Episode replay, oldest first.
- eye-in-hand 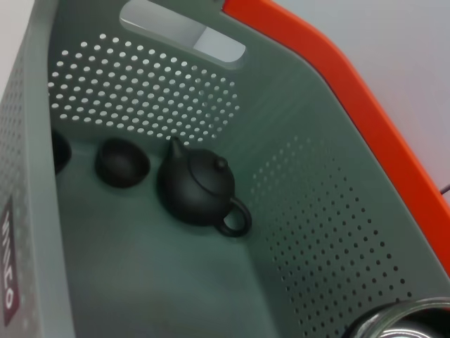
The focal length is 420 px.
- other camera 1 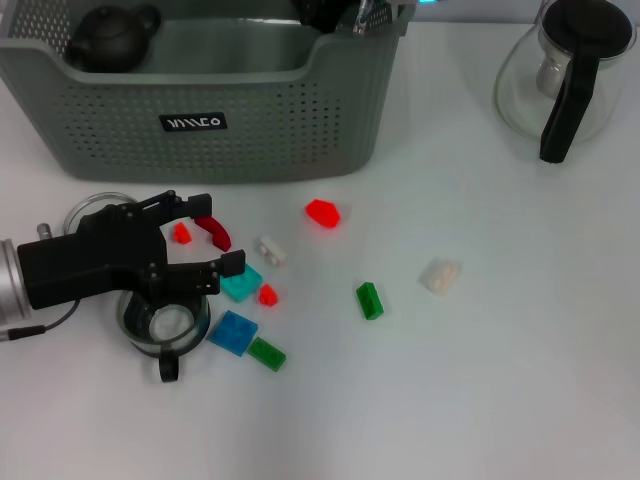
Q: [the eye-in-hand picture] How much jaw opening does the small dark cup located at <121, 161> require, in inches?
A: Approx. 1.7 inches
